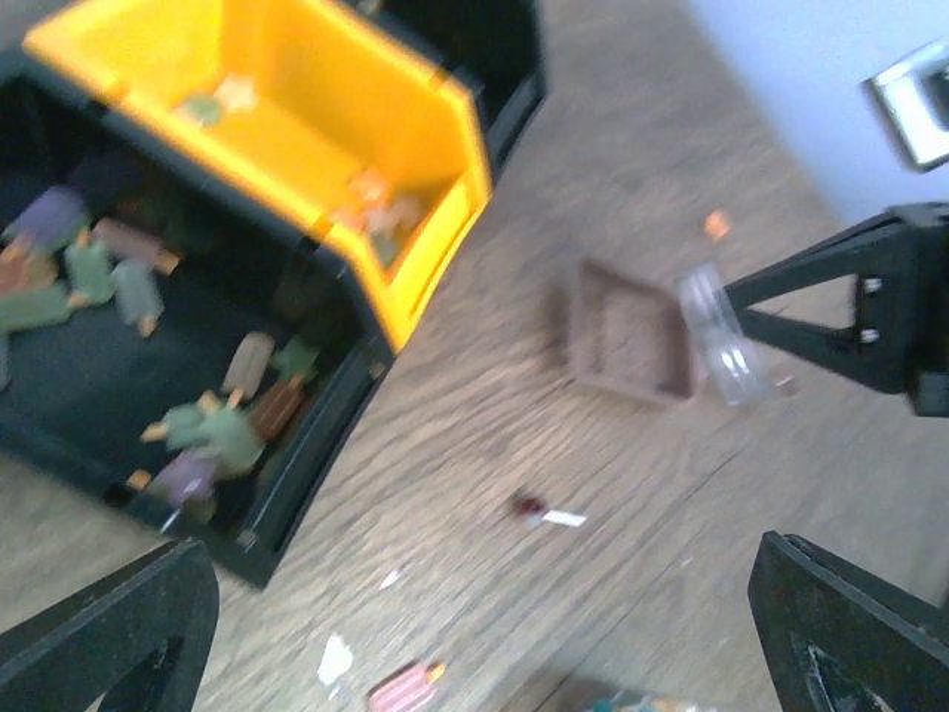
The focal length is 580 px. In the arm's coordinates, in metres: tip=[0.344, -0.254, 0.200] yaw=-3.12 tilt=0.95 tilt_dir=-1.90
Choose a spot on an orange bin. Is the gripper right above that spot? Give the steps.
Orange bin: at (378, 208)
Going straight down, the gripper lands at: (296, 608)
Error right in the picture ≈ 0.019 m
Error up in the picture ≈ 0.214 m
Picture right, in the arm's axes = (cos(yaw), sin(yaw)) = (cos(-3.12), sin(-3.12)) = (-1.000, -0.022)
Picture up, in the arm's axes = (-sin(yaw), cos(yaw)) = (0.022, -1.000)
Move = error right × picture right + error up × picture up = 0.019 × (-1.000, -0.022) + 0.214 × (0.022, -1.000) = (-0.014, -0.214) m
Goal = tip + move = (0.344, -0.254) + (-0.014, -0.214) = (0.330, -0.468) m
Distance to move = √((-0.014)² + (-0.214)²) = 0.214 m
Lined up (within 0.02 m)? 0.214 ≥ 0.02, so no
